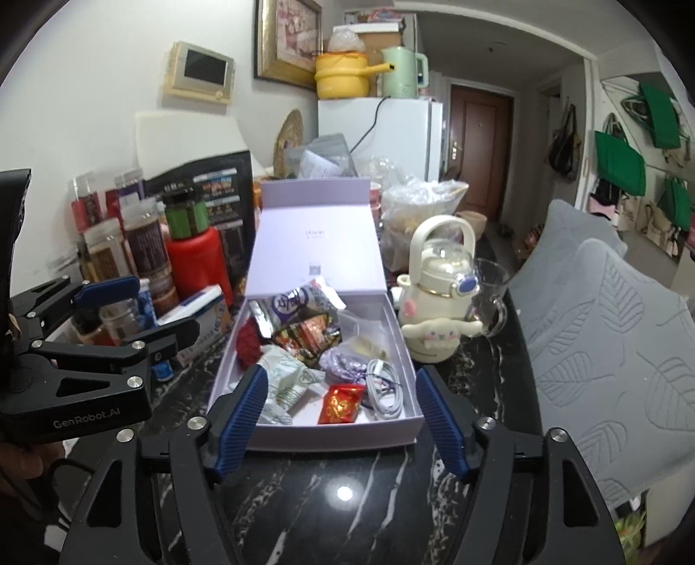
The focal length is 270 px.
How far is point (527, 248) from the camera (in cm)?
198.9
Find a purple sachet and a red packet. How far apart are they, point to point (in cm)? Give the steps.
Purple sachet: pixel (343, 363), depth ≈ 32.4 cm
Red packet: pixel (341, 402), depth ≈ 28.0 cm
Gap across the image ≈ 3.5 cm
Depth gap = 32.4 - 28.0 = 4.4 cm
Total distance = √(gap across the image² + depth gap²) = √(3.5² + 4.4²) = 5.6 cm
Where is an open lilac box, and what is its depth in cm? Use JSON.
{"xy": [404, 428], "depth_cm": 24.2}
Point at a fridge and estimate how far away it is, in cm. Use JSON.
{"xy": [378, 130], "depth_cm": 90.1}
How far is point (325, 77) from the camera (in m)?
0.801
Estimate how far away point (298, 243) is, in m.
0.464
